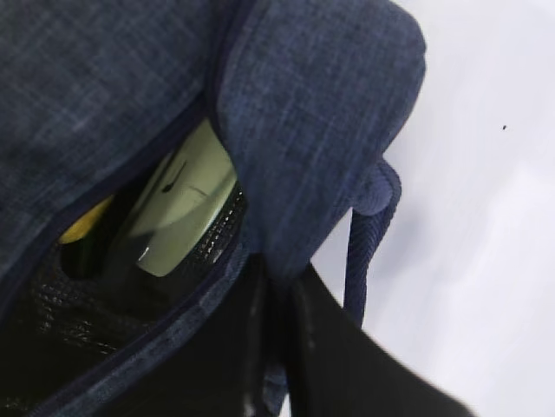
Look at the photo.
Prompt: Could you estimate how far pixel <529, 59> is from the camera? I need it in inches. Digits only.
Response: 13.1

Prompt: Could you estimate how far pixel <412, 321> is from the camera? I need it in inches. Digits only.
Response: 12.5

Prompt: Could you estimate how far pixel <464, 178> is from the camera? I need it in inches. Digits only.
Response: 12.8

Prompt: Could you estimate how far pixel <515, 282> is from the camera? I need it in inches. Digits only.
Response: 13.1

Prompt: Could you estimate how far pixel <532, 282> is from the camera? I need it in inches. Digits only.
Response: 13.2

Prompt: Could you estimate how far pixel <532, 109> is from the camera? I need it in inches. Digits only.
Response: 13.2

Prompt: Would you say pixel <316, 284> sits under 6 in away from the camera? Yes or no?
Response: yes

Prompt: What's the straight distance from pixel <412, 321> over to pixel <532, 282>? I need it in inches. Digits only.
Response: 4.0

